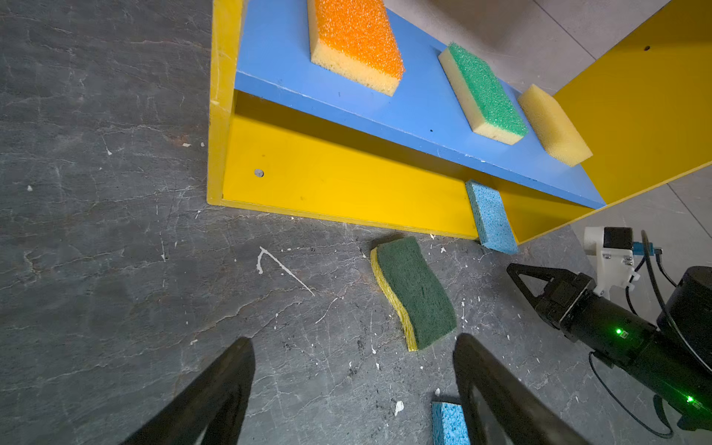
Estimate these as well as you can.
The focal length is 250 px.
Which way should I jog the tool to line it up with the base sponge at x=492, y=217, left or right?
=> The answer is right.
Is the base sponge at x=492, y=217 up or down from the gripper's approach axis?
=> You'd move down.
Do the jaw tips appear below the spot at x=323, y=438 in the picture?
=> No.
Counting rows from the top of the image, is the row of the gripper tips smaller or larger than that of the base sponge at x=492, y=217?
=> The row number is larger for the gripper tips.
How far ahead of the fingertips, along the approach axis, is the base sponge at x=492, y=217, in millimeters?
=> The base sponge at x=492, y=217 is 311 millimeters ahead.
